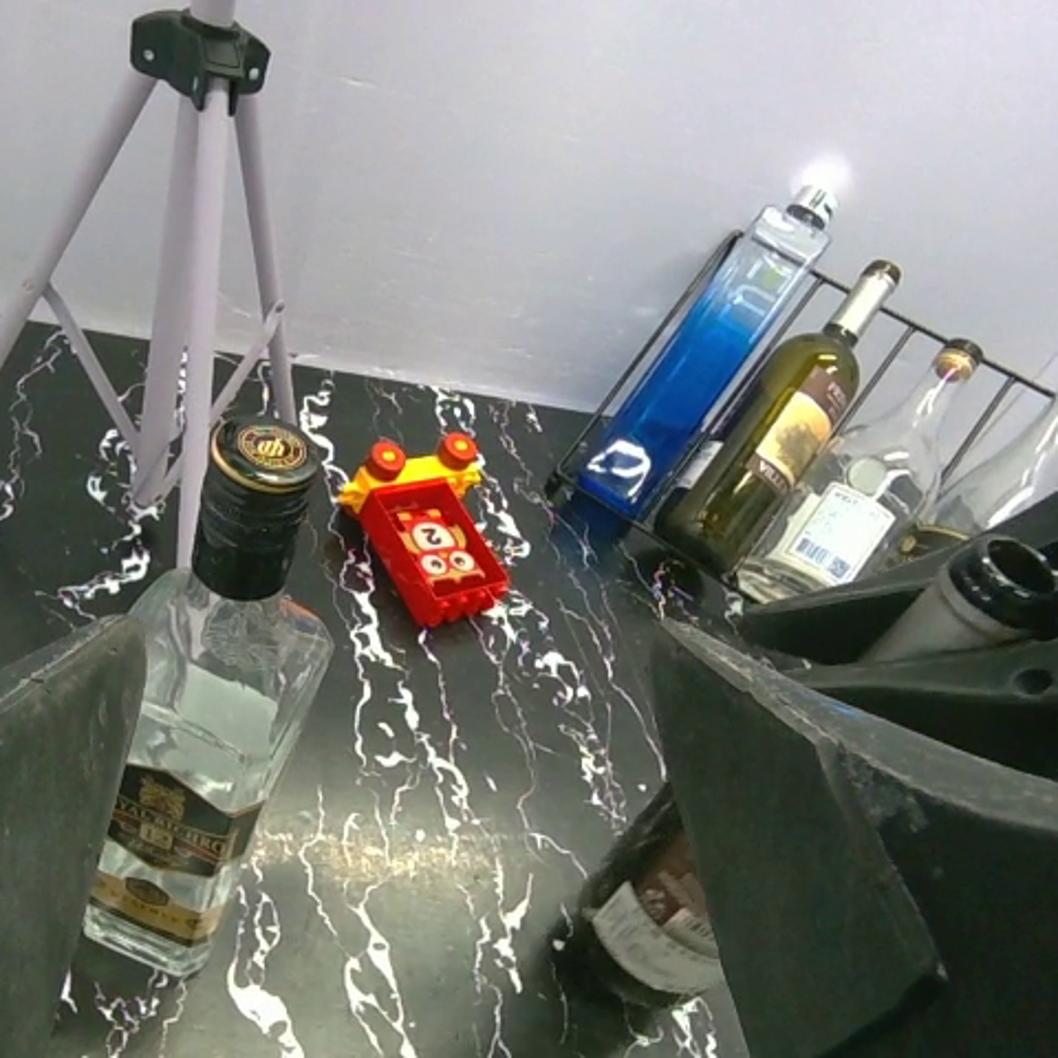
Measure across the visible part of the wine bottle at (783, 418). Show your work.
Physical size ≈ 29.5 cm
Endpoints: (692, 554), (890, 262)
Apparent size = √((890 − 692)² + (554 − 262)²) = 353 px
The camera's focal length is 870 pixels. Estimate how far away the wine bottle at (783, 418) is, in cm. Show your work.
Depth = focal length × physical size / apparent size = 870 × 29.5 / 353 = 72.7 cm
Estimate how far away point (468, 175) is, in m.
0.693
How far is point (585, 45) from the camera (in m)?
0.639
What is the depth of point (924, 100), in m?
0.706
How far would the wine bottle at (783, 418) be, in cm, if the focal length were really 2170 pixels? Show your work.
Depth = focal length × physical size / apparent size = 2170 × 29.5 / 353 = 181.3 cm
